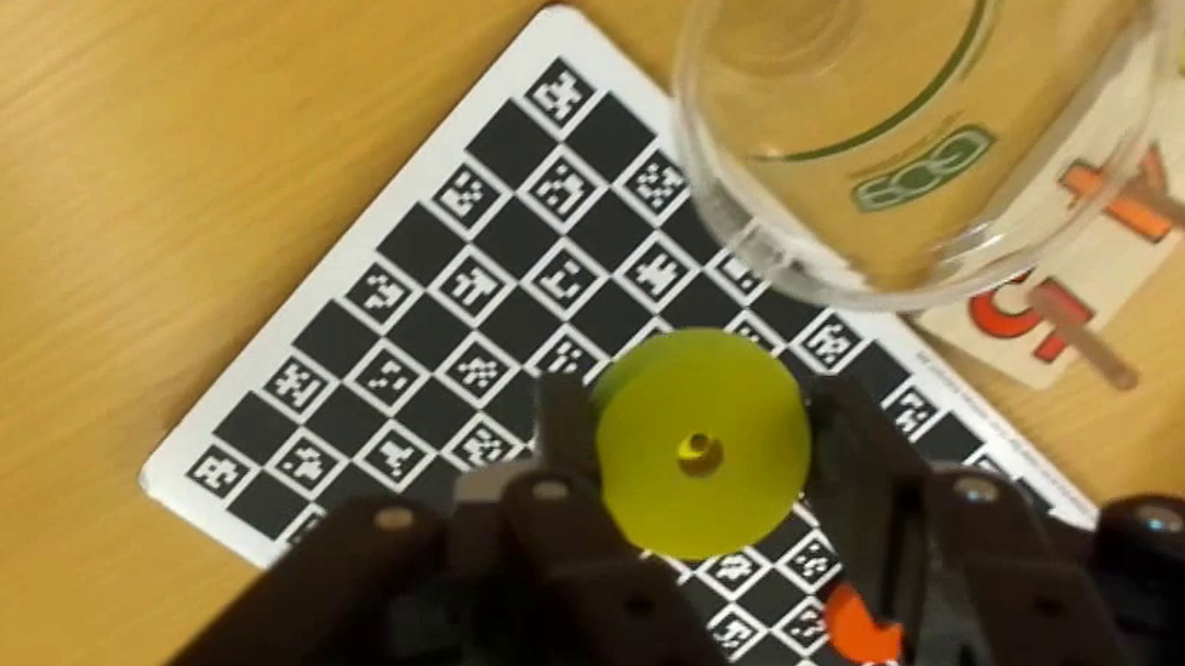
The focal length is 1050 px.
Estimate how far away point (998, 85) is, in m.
0.307
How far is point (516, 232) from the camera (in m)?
0.311
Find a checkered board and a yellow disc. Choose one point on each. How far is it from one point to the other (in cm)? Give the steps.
Checkered board: pixel (529, 253), depth ≈ 31.5 cm
Yellow disc: pixel (701, 415), depth ≈ 16.3 cm
Gap across the image ≈ 4.0 cm
Depth gap = 31.5 - 16.3 = 15.2 cm
Distance = √(gap across the image² + depth gap²) = √(4.0² + 15.2²) = 15.7 cm
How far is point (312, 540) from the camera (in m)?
0.114
